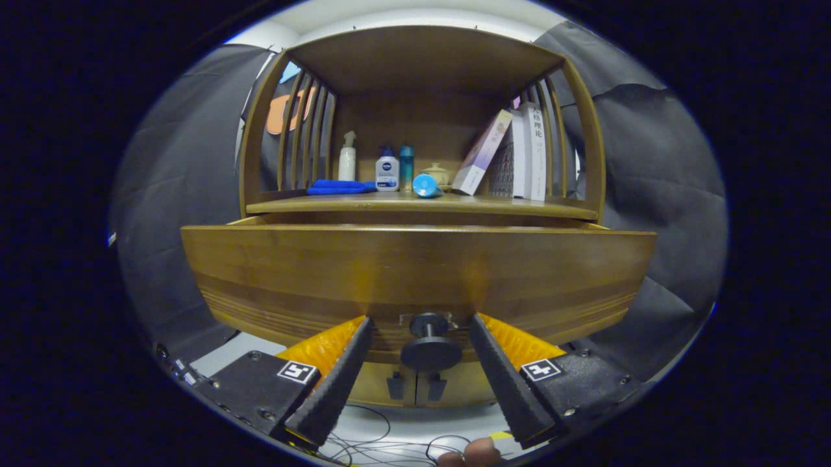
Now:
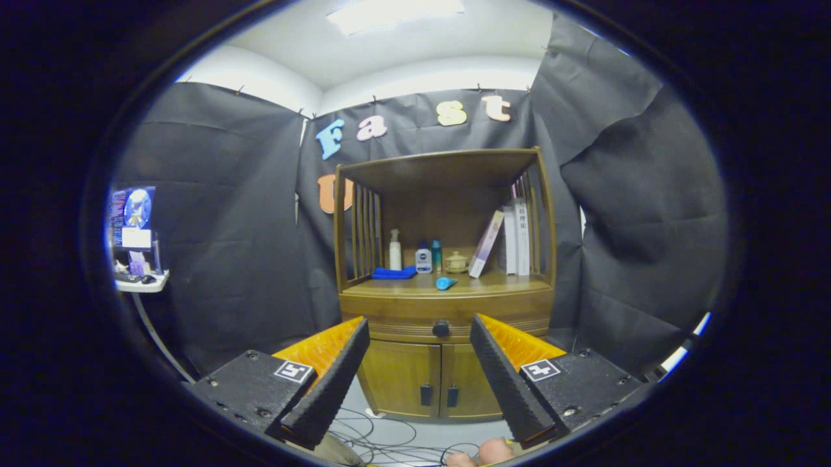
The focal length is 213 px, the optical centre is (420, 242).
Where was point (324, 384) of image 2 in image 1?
on the gripper
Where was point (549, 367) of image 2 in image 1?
on the gripper
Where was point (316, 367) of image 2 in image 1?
on the gripper
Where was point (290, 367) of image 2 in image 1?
on the gripper
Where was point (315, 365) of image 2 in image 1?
on the gripper
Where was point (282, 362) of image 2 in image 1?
on the gripper
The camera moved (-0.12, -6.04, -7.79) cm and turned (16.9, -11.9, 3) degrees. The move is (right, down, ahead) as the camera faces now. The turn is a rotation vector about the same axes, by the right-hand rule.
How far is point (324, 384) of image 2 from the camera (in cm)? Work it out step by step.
Same point in image 1: it moves with the camera, so can't triangulate
Estimated depth ≈ 6.1 cm
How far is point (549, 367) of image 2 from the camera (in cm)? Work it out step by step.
Same point in image 1: it moves with the camera, so can't triangulate
Estimated depth ≈ 6.3 cm
